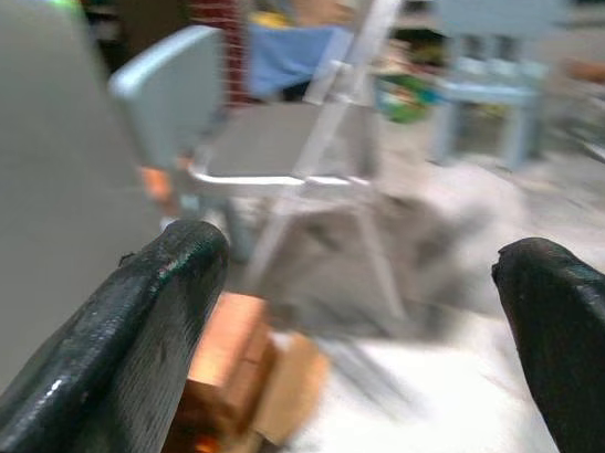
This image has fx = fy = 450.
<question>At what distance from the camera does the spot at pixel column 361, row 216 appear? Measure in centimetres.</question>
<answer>About 85.1 cm from the camera.</answer>
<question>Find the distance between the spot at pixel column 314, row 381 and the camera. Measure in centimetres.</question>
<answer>It's roughly 93.3 cm from the lens.</answer>
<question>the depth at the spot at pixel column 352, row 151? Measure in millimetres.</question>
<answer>I'd estimate 893 mm.</answer>
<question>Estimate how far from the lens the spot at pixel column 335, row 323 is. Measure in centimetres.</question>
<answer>The depth is 105.3 cm.</answer>
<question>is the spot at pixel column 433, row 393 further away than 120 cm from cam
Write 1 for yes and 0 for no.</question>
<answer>0</answer>
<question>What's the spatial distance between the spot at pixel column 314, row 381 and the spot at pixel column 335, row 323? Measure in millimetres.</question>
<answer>Somewhere around 162 mm.</answer>
